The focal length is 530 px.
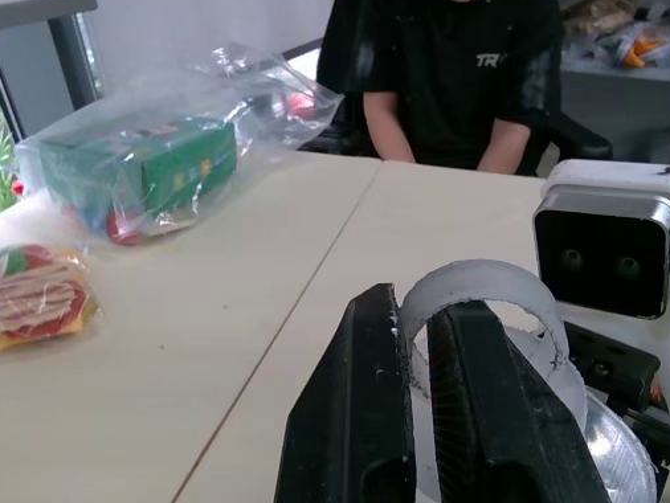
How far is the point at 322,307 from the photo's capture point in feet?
1.45

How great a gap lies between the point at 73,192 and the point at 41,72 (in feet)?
1.68

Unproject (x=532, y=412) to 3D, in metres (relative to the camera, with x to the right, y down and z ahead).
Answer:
(0.025, 0.020, 0.064)

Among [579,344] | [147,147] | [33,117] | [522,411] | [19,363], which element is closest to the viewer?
[522,411]

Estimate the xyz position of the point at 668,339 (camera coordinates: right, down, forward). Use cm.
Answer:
(10.9, 2.9, 16.4)

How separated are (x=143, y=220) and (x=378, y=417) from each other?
0.48 meters

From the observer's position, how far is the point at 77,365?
38.6 centimetres

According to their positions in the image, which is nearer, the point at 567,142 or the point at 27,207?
the point at 27,207

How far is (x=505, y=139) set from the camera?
1067mm

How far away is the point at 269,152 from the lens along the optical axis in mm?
649

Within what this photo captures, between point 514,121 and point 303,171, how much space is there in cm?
59.1

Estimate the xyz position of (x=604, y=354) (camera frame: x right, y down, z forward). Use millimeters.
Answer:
(91, 35, 172)

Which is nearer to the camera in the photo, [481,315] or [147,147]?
[481,315]

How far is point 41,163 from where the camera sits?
535 mm

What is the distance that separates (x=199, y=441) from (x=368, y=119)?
0.90m

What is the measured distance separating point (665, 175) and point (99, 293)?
0.44 m

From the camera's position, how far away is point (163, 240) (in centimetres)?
53.6

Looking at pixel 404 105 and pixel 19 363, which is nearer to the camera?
pixel 19 363

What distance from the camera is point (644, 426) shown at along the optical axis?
0.574ft

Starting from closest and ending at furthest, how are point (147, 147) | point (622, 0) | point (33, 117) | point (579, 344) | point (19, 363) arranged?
point (579, 344) → point (19, 363) → point (147, 147) → point (33, 117) → point (622, 0)

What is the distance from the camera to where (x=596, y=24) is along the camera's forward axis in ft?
4.26

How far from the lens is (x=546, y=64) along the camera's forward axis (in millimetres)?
1035

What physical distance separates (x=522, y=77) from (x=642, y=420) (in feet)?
3.26
